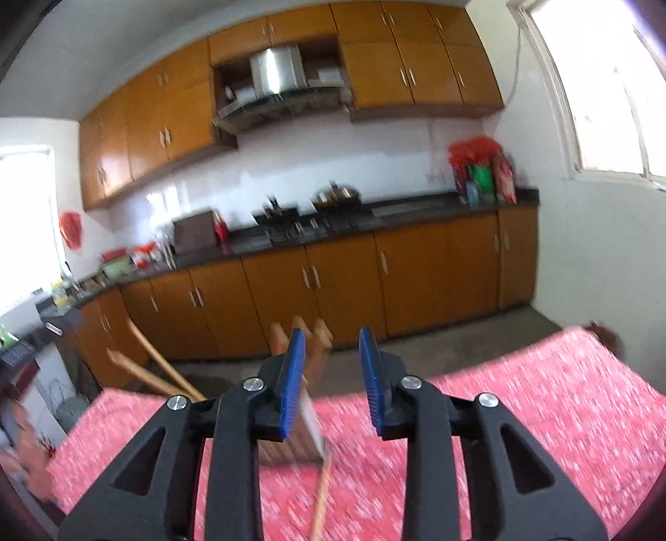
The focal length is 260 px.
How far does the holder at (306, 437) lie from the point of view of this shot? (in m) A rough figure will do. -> Depth: 0.3 m.
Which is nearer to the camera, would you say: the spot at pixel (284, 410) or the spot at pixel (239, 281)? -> The spot at pixel (284, 410).
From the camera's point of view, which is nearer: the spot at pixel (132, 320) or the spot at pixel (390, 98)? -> The nearer one is the spot at pixel (390, 98).
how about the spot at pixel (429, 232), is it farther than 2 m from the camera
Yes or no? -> No.
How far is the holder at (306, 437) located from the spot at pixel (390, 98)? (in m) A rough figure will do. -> It comes to 1.7 m.
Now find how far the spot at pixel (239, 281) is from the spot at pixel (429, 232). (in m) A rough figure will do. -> The distance is about 1.1 m.
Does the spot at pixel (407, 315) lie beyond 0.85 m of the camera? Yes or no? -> Yes.
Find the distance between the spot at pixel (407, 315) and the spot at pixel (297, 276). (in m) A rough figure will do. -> roughly 0.7 m
